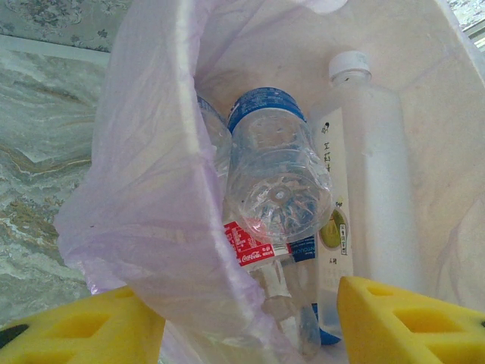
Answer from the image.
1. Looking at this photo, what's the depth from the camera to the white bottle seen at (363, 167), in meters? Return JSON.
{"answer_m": 0.195}
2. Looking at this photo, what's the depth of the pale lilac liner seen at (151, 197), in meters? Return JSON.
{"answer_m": 0.063}
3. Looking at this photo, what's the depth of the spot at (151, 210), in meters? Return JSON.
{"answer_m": 0.064}
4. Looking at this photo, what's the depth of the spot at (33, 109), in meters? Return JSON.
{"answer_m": 0.309}
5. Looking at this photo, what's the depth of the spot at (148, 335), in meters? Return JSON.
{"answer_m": 0.078}
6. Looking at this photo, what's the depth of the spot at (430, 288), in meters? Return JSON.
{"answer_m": 0.232}
